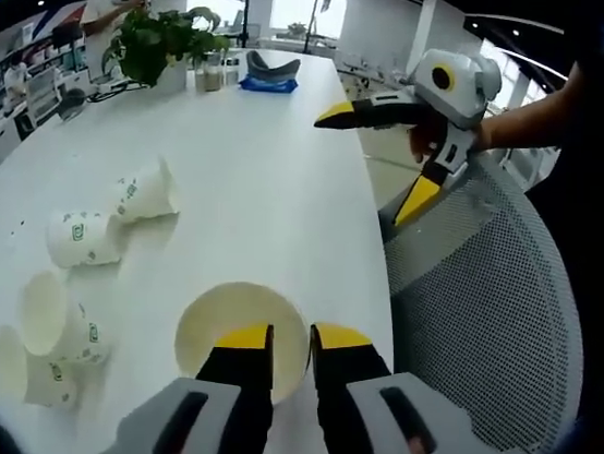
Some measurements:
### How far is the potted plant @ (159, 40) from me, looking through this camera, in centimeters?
35.8 cm

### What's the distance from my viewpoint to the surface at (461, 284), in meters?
0.200 m

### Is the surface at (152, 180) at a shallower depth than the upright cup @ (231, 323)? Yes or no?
no

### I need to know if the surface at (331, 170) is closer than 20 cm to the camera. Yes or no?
no

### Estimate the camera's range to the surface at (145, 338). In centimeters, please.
16.6 cm

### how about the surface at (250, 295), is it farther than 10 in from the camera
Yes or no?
no

